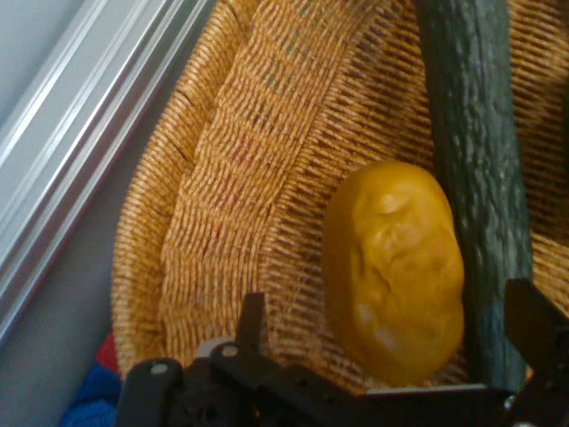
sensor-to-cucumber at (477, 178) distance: 22 centimetres
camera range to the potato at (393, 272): 21 centimetres
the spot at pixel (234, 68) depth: 26 centimetres
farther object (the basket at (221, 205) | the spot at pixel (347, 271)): the basket at (221, 205)
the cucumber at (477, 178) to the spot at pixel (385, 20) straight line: 12 centimetres
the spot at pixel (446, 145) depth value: 23 centimetres
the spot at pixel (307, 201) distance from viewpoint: 28 centimetres
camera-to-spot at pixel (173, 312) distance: 25 centimetres
